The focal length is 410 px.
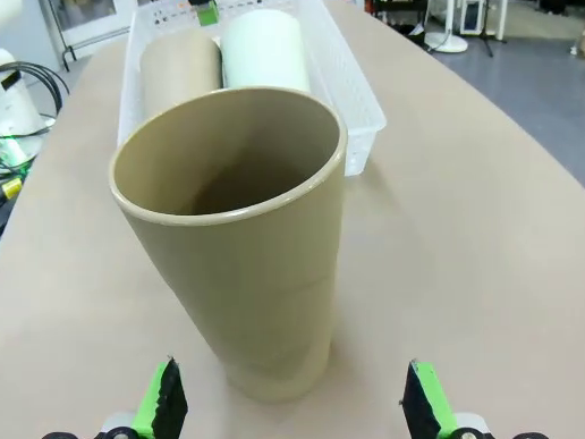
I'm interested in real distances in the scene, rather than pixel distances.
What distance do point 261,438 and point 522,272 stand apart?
0.22 metres

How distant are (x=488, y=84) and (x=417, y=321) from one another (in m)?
2.57

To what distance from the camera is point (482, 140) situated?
405mm

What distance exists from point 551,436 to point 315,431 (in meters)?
0.14

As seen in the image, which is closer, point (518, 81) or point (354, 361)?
point (354, 361)

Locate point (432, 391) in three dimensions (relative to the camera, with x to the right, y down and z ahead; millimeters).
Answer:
(43, 53, 115)

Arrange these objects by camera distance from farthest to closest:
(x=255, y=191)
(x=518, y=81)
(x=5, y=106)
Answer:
1. (x=518, y=81)
2. (x=5, y=106)
3. (x=255, y=191)

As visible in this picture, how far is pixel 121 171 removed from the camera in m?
0.14

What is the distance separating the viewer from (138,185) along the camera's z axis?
0.509 ft

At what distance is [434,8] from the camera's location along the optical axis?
9.909ft

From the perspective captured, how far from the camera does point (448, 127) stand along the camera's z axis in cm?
42.5

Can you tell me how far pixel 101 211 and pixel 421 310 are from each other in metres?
0.31

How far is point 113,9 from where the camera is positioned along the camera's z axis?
11.038ft

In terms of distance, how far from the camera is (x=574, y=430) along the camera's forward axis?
185mm

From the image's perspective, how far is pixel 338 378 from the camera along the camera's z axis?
236mm

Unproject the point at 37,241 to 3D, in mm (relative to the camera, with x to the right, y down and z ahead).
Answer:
(-255, 18, 359)

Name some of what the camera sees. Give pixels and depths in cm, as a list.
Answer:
- cup (236, 242): 12.3 cm
